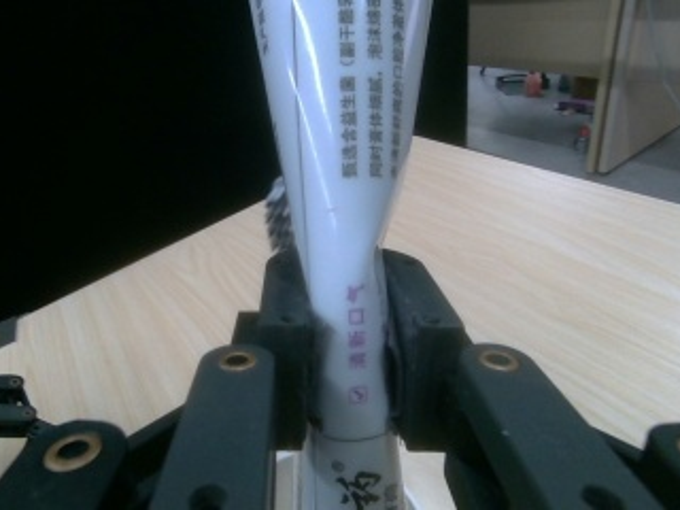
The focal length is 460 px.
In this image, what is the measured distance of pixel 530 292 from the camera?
363mm

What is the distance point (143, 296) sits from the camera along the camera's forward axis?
43.6 centimetres

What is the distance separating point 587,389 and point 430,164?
0.333 metres

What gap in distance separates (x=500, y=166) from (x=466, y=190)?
0.062 m

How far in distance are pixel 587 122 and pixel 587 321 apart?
2.085 metres

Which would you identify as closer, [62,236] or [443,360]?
[443,360]

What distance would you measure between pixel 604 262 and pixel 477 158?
0.711 feet

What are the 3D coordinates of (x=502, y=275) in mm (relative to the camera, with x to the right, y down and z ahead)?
(129, 16, 384)

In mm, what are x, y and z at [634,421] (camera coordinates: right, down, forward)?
(161, 92, 269)

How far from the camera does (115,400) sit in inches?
13.13

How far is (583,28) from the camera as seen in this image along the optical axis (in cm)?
162.4

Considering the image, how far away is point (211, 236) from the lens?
504mm

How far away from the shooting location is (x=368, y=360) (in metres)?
0.078

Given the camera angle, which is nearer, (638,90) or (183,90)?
(183,90)

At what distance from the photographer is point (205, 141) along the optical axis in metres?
0.636

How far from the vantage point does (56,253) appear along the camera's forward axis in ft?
1.885

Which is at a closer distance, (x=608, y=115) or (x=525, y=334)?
(x=525, y=334)

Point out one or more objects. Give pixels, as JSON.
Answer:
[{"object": "tube", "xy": [347, 256]}]
